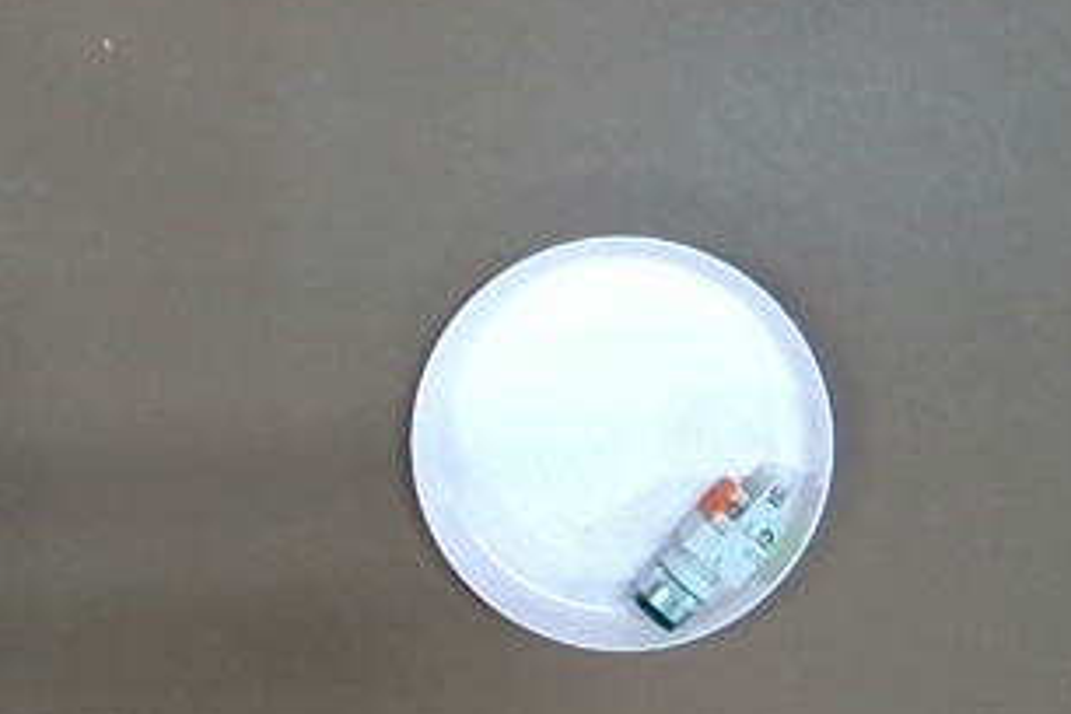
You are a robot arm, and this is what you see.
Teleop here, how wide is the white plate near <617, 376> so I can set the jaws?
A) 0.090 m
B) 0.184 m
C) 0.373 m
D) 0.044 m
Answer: B
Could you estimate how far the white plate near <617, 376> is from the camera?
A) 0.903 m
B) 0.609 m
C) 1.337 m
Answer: B
